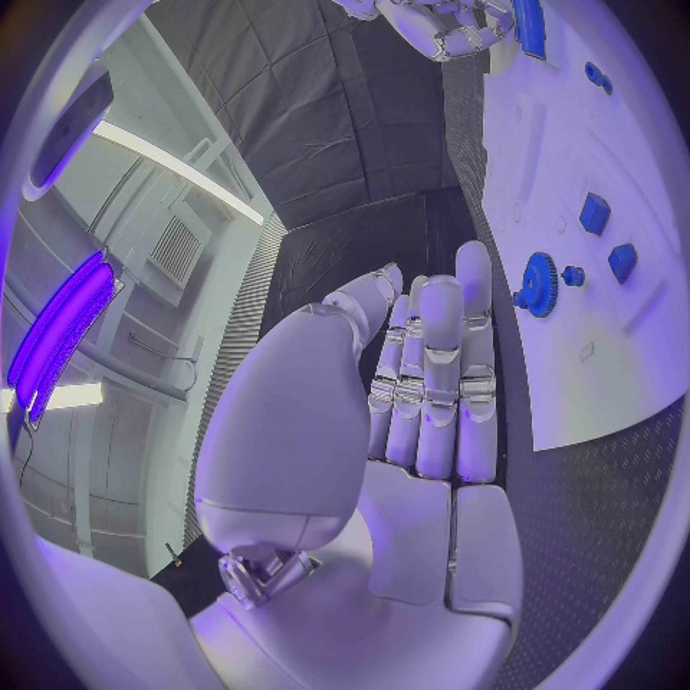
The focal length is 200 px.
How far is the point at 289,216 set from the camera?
130.2 centimetres

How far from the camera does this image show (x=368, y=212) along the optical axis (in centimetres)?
111.7

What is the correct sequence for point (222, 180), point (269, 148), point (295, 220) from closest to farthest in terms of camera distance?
point (269, 148) < point (295, 220) < point (222, 180)

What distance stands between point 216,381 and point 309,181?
4.106 ft

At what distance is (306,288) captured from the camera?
1048 mm

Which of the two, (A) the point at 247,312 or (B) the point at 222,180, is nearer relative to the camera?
(A) the point at 247,312

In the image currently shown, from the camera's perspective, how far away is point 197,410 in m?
1.242

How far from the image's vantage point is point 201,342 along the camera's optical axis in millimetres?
1410

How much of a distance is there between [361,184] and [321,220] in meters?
0.341

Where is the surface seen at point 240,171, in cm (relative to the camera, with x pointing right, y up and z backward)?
(-165.2, 217.6, -229.4)

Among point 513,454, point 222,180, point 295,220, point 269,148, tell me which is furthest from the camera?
point 222,180

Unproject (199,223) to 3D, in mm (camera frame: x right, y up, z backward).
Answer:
(-1608, 1073, -1593)

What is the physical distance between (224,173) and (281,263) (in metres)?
2.264

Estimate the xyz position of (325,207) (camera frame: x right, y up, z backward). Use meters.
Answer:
(-0.153, 0.783, -1.233)

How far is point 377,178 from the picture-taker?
3.542 ft

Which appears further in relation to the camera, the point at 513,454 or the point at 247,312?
the point at 247,312

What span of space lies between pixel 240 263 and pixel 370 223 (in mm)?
1218

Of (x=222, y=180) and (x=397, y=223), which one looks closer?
(x=397, y=223)

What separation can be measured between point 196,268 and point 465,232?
246.0 cm

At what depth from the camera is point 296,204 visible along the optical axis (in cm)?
124.1

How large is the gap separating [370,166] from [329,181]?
0.910 feet

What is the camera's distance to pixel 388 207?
1.074m

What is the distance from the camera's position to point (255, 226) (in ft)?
5.658
